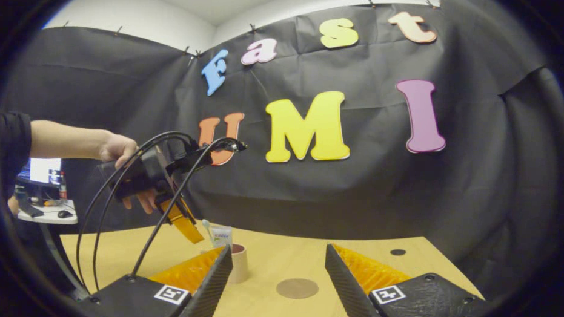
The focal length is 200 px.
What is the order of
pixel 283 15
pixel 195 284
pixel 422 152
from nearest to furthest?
pixel 195 284 → pixel 422 152 → pixel 283 15

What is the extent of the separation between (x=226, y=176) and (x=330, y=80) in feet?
2.287

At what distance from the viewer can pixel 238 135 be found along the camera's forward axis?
37.11 inches

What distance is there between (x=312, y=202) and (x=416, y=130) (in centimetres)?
47.3

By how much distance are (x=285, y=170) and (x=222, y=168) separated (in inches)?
13.91

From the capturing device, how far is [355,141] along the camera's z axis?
0.654 m

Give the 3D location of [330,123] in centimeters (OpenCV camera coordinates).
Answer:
(18.7, -15.3, 71.9)

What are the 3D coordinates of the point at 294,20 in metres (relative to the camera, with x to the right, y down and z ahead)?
(0.080, -0.970, 0.909)

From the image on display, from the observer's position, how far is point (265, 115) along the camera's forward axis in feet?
2.915

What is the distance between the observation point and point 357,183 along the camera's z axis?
0.625 metres

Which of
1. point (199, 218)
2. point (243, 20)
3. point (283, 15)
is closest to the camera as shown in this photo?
point (199, 218)

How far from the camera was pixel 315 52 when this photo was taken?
828mm

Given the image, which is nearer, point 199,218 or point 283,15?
point 199,218

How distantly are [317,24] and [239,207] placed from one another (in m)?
1.187

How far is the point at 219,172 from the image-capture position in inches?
36.88

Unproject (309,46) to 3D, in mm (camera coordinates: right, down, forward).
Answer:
(143, -668, 849)

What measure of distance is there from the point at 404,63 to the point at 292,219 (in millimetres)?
868

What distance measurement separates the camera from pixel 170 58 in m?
1.195

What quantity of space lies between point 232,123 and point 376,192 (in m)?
0.781

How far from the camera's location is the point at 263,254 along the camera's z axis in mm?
539

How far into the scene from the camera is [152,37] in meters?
1.185

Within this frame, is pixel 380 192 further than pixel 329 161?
No

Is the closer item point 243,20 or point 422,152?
point 422,152
